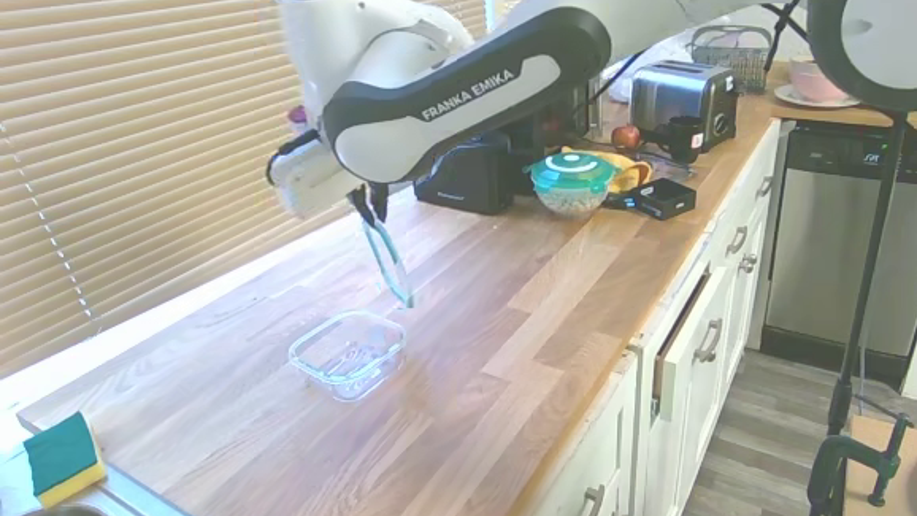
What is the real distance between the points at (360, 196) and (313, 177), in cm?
9.1
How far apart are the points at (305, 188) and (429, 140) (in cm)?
23.3
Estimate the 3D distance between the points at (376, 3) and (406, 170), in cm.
15.0
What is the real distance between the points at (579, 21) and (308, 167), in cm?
35.7
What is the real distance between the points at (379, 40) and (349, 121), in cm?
10.1
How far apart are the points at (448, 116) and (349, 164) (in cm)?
10.5
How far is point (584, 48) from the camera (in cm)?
42.6
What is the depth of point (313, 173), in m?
0.67
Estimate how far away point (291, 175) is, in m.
0.65
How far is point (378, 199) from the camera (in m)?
0.79
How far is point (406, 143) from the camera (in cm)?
50.3
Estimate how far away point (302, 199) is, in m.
0.68
